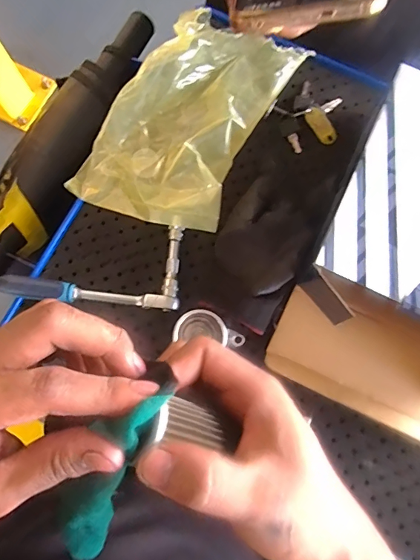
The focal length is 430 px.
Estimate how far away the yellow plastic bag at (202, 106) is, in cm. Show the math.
Edges: (209, 9), (101, 208)
Actual span ~ 24.4 cm
Apparent span = sqrt((209 - 101)**2 + (208 - 9)**2) = 226 px
Depth = focal length * actual span / apparent span = 430 * 24.4 / 226 = 46.4 cm
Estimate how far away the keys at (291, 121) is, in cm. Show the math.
Edges: (288, 143), (342, 98)
Actual span ~ 8.1 cm
Apparent span = sqrt((342 - 288)**2 + (143 - 98)**2) = 70 px
Depth = focal length * actual span / apparent span = 430 * 8.1 / 70 = 49.8 cm
